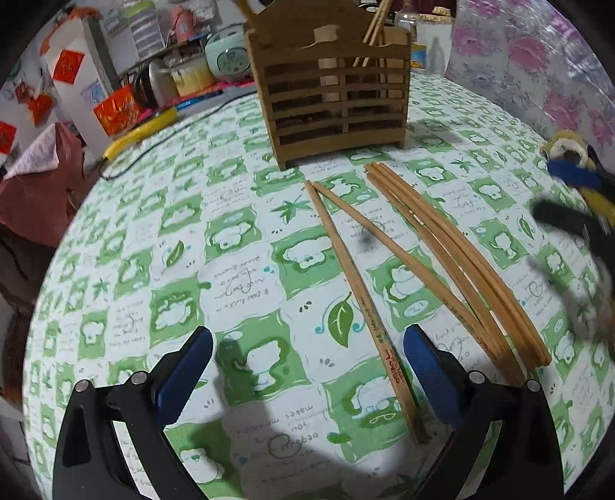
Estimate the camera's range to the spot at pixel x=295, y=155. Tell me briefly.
Estimated at 206 mm.

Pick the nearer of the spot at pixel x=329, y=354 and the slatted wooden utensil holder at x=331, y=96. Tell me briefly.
I'd say the spot at pixel x=329, y=354.

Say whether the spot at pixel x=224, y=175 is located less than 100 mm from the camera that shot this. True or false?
False.

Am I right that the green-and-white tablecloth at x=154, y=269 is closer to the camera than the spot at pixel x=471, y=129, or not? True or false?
True.

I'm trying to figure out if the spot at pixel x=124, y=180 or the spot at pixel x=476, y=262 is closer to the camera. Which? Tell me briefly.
The closer one is the spot at pixel x=476, y=262.

